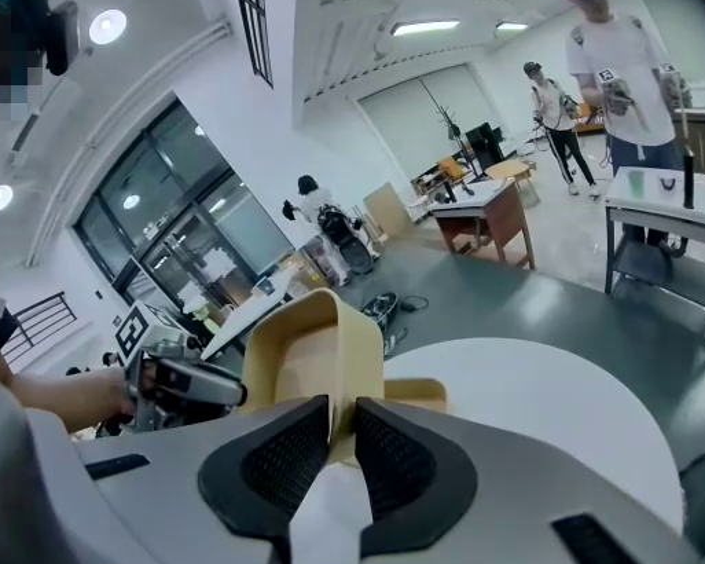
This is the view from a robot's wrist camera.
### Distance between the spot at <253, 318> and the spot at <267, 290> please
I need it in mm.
208

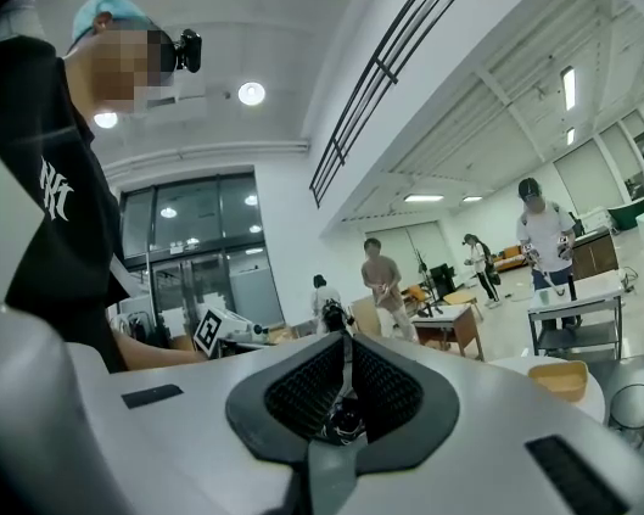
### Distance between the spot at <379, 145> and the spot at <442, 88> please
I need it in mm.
887

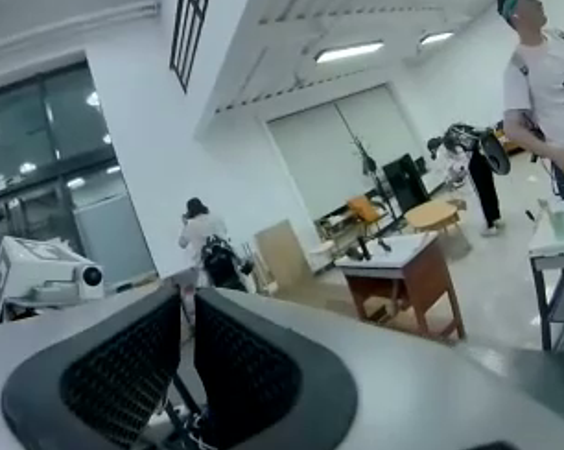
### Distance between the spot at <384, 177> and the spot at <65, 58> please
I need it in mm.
5717

